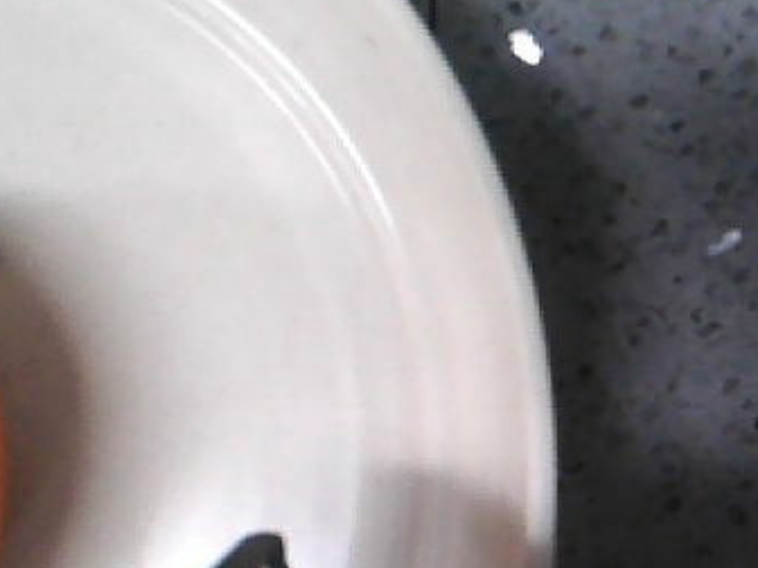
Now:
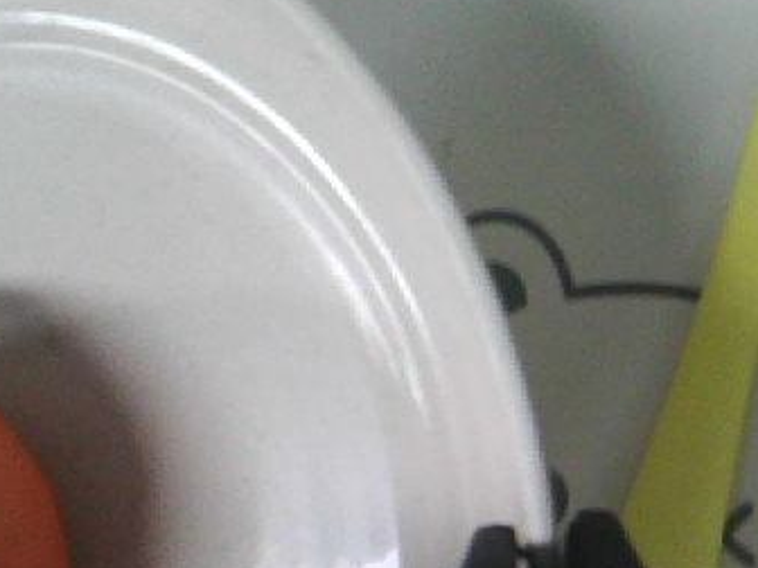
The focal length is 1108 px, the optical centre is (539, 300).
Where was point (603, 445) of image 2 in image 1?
out of view
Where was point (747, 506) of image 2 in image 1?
out of view
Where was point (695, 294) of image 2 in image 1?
out of view
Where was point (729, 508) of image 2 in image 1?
out of view
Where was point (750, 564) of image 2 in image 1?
out of view
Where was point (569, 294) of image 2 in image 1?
out of view
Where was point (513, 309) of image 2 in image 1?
out of view
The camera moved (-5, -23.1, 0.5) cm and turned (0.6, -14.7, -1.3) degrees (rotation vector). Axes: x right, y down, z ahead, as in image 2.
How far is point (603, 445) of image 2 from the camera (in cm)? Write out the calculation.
Match in image 1: out of view, so can't triangulate
Depth by eye ≈ 19.9 cm
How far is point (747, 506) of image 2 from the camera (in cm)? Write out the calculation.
Match in image 1: out of view, so can't triangulate
Depth by eye ≈ 18.9 cm
